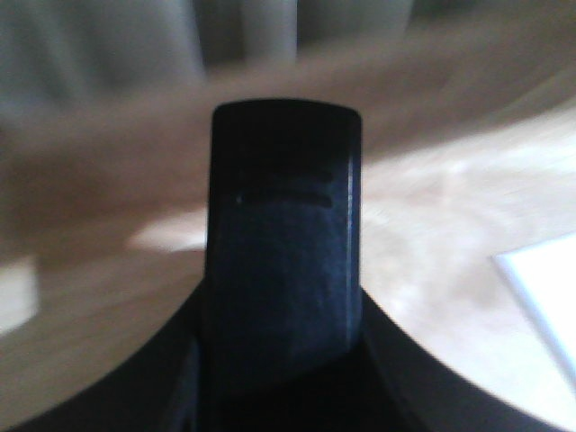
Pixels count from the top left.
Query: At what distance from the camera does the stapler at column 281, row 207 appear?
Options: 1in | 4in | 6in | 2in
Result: 4in
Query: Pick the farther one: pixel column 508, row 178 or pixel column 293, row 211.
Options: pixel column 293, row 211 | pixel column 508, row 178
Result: pixel column 508, row 178
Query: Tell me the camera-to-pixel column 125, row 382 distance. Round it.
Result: 3in
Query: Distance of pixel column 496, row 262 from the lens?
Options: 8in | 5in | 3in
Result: 8in
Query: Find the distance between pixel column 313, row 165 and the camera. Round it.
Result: 4in
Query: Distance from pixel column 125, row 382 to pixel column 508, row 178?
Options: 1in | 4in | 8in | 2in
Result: 8in
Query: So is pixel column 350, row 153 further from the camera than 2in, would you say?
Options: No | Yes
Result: Yes
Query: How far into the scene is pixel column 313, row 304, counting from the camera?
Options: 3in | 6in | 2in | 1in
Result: 3in
